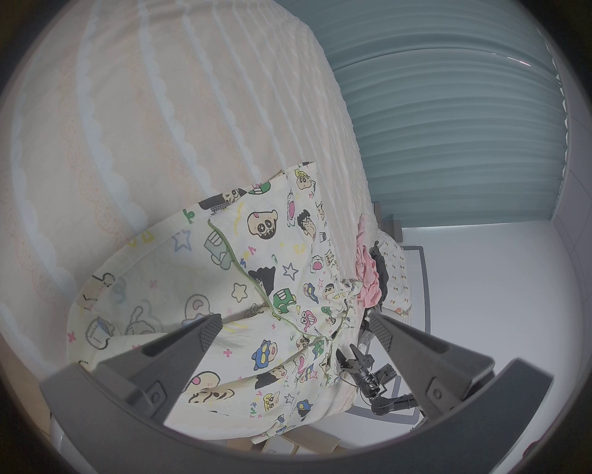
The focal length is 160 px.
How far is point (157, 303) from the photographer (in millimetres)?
100

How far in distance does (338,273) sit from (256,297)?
11.86 inches

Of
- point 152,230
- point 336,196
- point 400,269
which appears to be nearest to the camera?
point 152,230

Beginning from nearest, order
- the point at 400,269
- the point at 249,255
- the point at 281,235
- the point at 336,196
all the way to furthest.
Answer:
the point at 249,255
the point at 281,235
the point at 336,196
the point at 400,269

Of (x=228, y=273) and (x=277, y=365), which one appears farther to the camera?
(x=277, y=365)

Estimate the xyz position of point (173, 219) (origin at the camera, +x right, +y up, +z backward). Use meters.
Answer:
(-0.107, 0.015, -0.120)

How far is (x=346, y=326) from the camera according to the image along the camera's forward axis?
0.451m

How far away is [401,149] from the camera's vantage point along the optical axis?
3.547ft

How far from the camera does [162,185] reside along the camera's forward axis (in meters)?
0.111

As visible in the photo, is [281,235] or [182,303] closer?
[182,303]

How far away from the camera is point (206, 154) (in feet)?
0.479

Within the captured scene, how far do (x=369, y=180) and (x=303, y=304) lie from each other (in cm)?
150.0

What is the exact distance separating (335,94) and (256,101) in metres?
0.737

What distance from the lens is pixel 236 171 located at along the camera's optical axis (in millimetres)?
178

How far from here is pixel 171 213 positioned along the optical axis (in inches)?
4.72

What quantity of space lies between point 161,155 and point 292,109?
0.963 feet

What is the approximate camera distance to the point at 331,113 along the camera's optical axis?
533 millimetres

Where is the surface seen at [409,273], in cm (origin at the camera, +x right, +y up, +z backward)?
(102.6, -32.7, -122.3)

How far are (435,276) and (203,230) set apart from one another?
5.399 ft

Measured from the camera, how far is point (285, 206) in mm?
236

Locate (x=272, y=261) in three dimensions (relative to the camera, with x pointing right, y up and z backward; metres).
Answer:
(-0.031, -0.035, -0.221)

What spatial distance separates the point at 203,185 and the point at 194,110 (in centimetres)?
8.8
